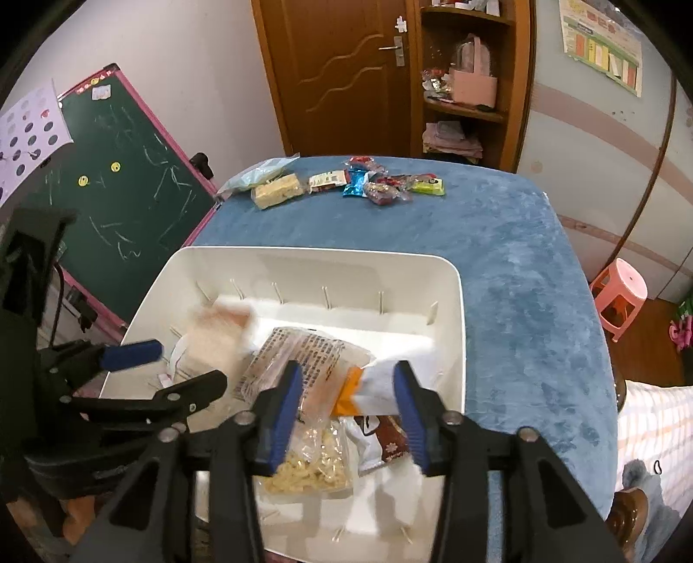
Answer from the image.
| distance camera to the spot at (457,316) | 190 mm |
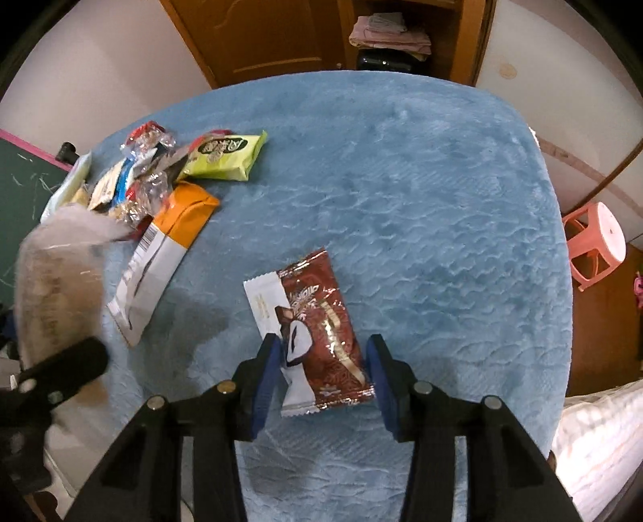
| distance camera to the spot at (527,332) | 109 mm |
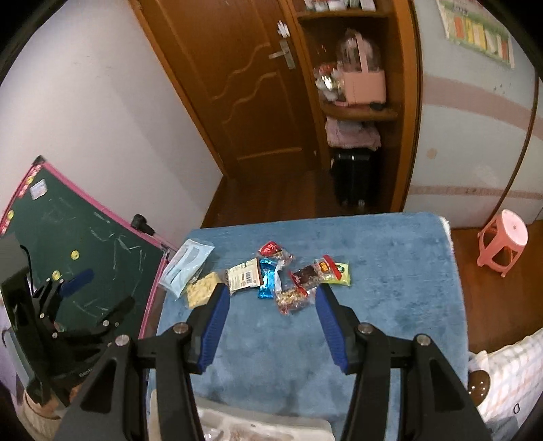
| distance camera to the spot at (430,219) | 367 mm |
